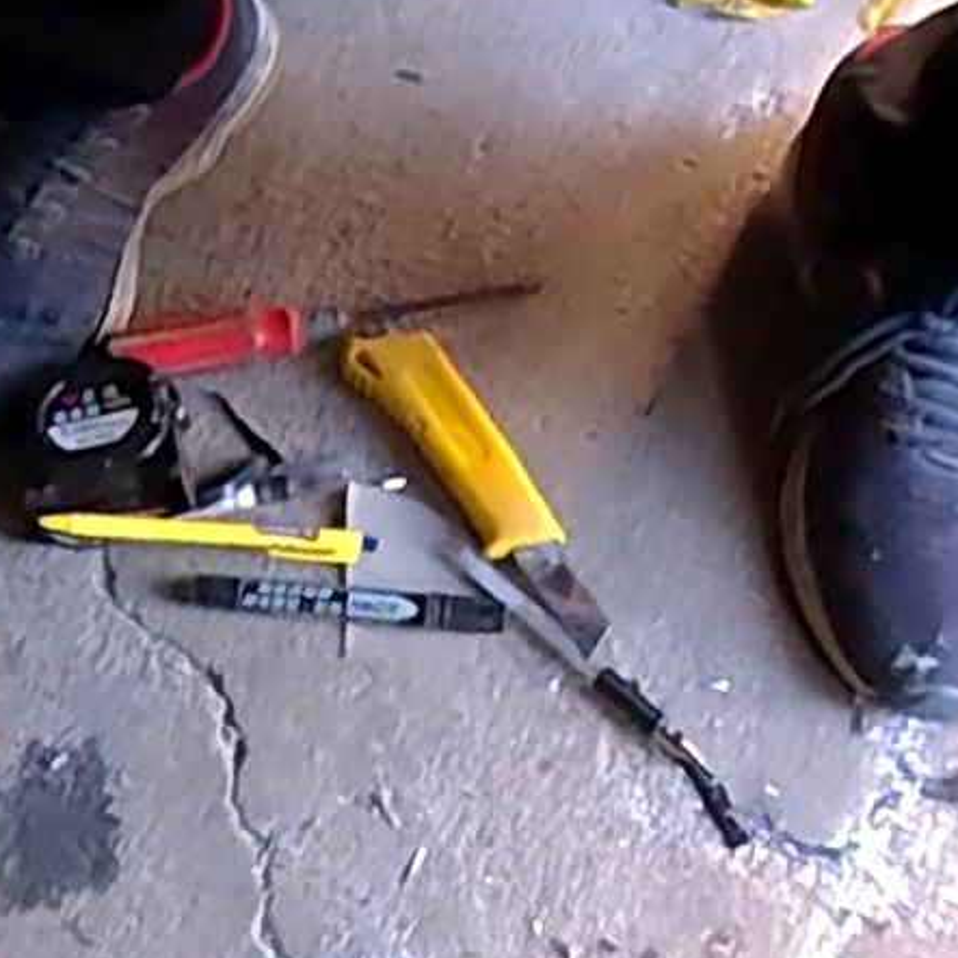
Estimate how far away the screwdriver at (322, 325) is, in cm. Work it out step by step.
Edges: (122, 355), (543, 283)
True size parallel to the image plane ≈ 19.2 cm
Size in the image = sqrt((543 - 122)^2 + (355 - 283)^2) = 427 px
Focal length ≈ 1430 px
Distance = focal length * true size / size in the image = 1430 * 19.2 / 427 = 64.3 cm
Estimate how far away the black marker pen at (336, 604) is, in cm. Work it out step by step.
Edges: (168, 587), (505, 618)
True size parallel to the image plane ≈ 13.8 cm
Size in the image = sqrt((505 - 168)^2 + (618 - 587)^2) = 338 px
Distance = focal length * true size / size in the image = 1430 * 13.8 / 338 = 58.4 cm
